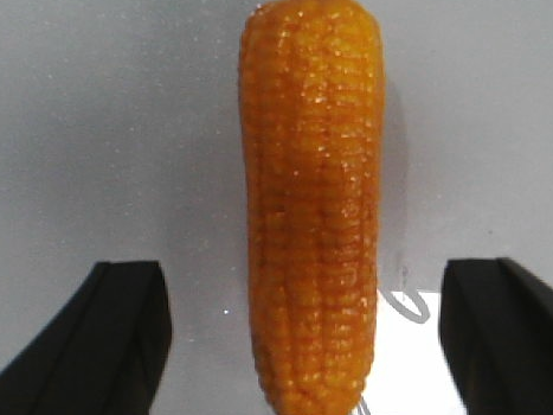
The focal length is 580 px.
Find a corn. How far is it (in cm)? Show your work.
Pixel: (310, 58)
Edge pixels: (248, 211), (377, 211)
Apparent size = 377 - 248 = 129 px
Physical size: about 3.7 cm
Distance from the camera = focal length * physical size / apparent size = 580 * 3.7 / 129 = 16.6 cm
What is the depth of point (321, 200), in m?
0.159
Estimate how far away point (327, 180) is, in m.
0.159
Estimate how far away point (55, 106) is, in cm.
20.6
